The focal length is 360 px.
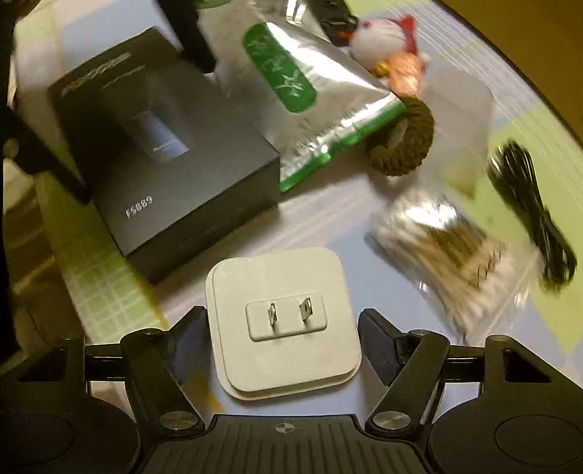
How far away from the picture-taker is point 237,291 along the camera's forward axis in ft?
0.43

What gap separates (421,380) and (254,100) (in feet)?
0.51

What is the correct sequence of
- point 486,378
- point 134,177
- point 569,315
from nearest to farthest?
point 486,378, point 134,177, point 569,315

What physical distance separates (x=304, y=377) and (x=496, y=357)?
0.07 m

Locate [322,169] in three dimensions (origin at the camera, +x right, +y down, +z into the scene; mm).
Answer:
(17, -37, 198)

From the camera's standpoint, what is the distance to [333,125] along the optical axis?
0.561 feet

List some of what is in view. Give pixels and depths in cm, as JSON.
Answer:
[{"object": "box", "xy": [169, 154], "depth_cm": 14.9}, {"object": "white plug-in charger", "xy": [281, 320], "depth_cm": 12.6}]

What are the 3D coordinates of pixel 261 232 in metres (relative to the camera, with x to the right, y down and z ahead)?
(-0.015, -0.002, 0.183)

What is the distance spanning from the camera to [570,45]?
0.618ft

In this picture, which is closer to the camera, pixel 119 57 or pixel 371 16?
pixel 119 57

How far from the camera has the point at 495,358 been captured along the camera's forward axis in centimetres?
7.6

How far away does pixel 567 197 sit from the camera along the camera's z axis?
8.23 inches

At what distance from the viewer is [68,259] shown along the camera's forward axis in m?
0.17

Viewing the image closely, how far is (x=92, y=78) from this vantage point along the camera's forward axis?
0.545 ft

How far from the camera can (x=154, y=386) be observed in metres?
0.07

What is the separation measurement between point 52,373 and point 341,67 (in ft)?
0.59

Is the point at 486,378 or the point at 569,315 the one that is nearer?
the point at 486,378

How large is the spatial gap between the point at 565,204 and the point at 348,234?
6.66 inches
